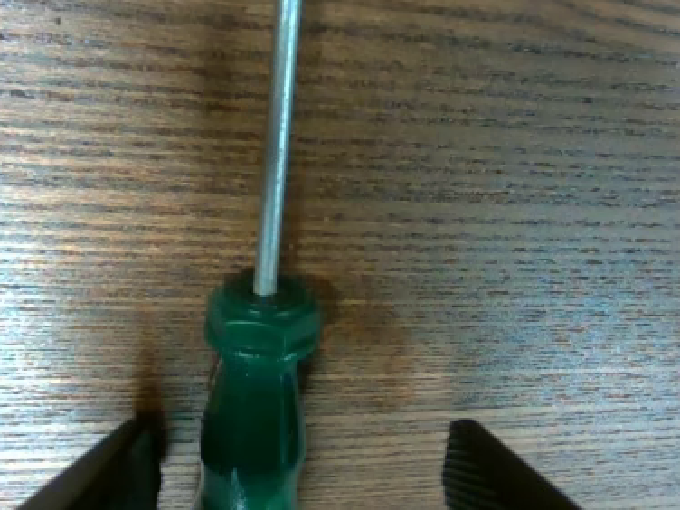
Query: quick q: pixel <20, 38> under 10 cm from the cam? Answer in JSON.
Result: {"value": true}
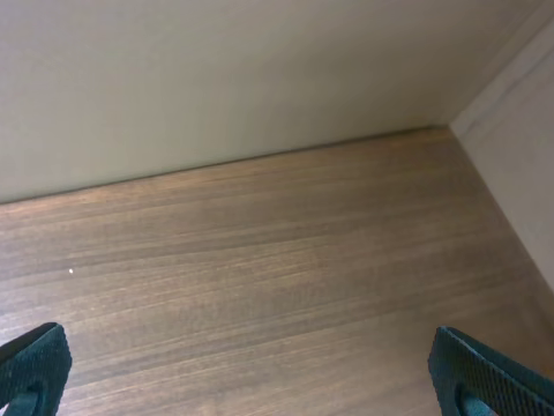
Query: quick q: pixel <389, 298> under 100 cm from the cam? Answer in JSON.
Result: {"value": true}
